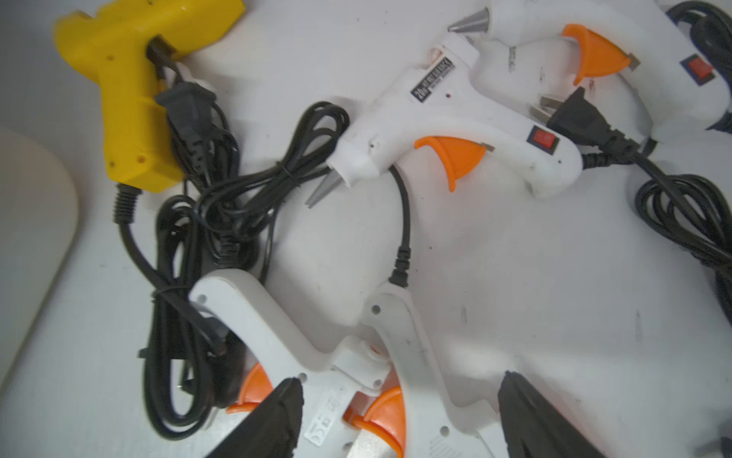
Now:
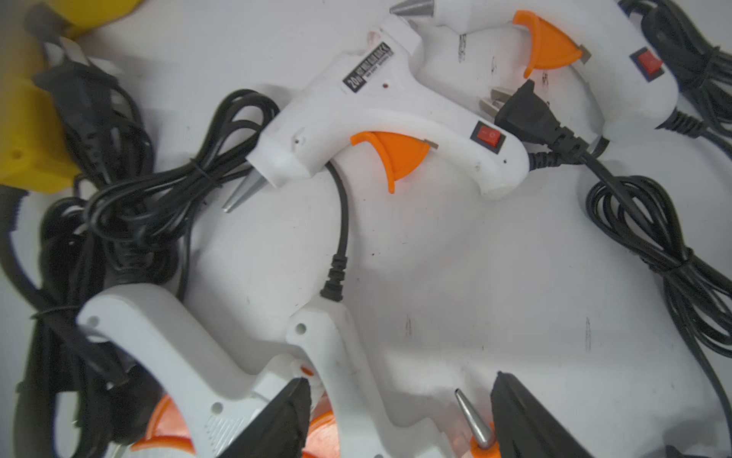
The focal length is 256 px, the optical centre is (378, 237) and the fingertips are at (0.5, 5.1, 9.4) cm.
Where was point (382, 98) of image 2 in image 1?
[445, 107]
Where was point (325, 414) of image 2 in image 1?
[392, 389]
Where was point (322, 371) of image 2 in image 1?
[392, 349]
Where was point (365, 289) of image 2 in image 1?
[424, 279]
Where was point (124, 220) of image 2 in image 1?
[226, 213]
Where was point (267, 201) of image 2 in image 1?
[338, 199]
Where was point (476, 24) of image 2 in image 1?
[527, 38]
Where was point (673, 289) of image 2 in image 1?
[727, 283]
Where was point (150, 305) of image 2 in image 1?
[246, 287]
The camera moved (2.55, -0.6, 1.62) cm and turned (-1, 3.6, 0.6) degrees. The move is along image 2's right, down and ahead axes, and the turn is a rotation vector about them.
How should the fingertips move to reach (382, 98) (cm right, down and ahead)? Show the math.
Same point in image 1: (445, 107)
Lens distortion: small
With the camera's turn undone = (445, 107) rotated by (1, -3.6, -0.6) degrees = (427, 103)
Disparity in x = 427 - 382 = 45 px
Pixels from centre = 427 - 378 = 49 px
Depth = (focal length * move right - pixels from centre * move ahead) / disparity = (256 * 2.55 - 49 * 1.62) / 45 = (652.8 - 79.38) / 45 = 573.42 / 45 = 12.7 cm
Right of the camera: about 0.2 cm
Down from the camera: about -6.4 cm
From the fingertips = (right, down, depth) - fingertips = (0.2, -6.4, 12.7) - (0.5, 5.1, 9.4) = (-0.3, -11.5, 3.3) cm
Would closing now pinch that exact spot? no
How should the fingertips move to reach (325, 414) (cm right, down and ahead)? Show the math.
Same point in image 1: (392, 389)
Lens distortion: small
With the camera's turn undone = (392, 389) rotated by (1, -3.6, -0.6) degrees = (377, 383)
Disparity in x = 377 - 325 = 52 px
Pixels from centre = 377 - 378 = -1 px
Depth = (focal length * move right - pixels from centre * move ahead) / disparity = (256 * 2.55 - (-1) * 1.62) / 52 = (652.8 - (-1.62)) / 52 = 654.42 / 52 = 12.6 cm
Right of the camera: about -2.7 cm
Down from the camera: about 8.2 cm
From the fingertips = (right, down, depth) - fingertips = (-2.7, 8.2, 12.6) - (0.5, 5.1, 9.4) = (-3.2, 3.1, 3.2) cm
Would closing now pinch that exact spot? no
